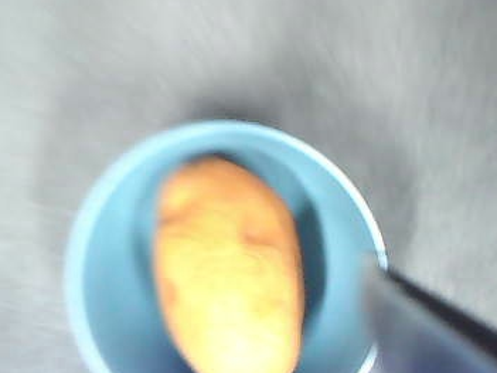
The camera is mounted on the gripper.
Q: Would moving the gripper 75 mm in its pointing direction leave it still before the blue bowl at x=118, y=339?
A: Yes.
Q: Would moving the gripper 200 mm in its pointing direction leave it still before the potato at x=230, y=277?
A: No.
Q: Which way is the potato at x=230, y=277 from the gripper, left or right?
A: Right.
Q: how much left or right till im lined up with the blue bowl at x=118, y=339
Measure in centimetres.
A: 2.5 cm left.
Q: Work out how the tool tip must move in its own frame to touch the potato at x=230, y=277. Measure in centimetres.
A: 1.9 cm right, 5.6 cm down and 8.7 cm forward.
